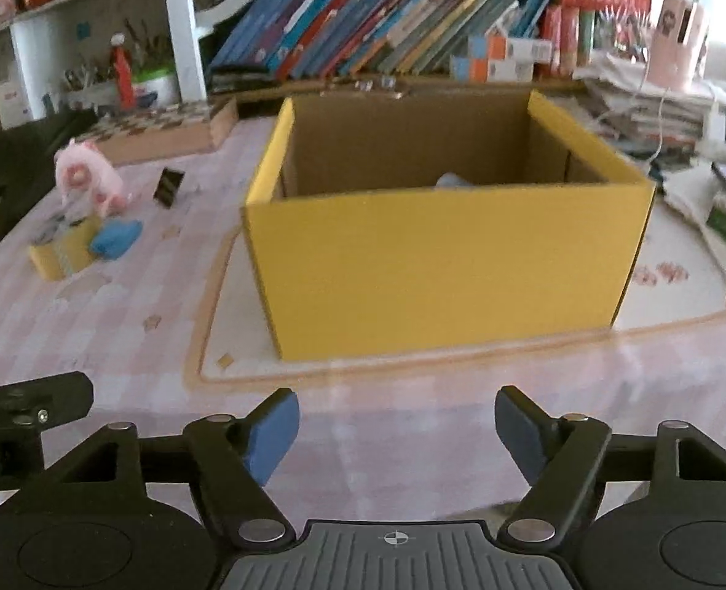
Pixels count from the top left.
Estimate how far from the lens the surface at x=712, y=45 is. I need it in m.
0.853 m or so.
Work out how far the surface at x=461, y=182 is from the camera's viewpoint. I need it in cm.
Depth: 42.2 cm.
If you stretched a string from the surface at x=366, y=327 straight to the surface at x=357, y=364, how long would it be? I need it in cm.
That's roughly 2.9 cm.
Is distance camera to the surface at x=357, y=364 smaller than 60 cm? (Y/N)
Y
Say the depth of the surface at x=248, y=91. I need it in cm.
Somewhere near 72.8 cm.
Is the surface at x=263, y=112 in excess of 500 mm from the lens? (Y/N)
Y
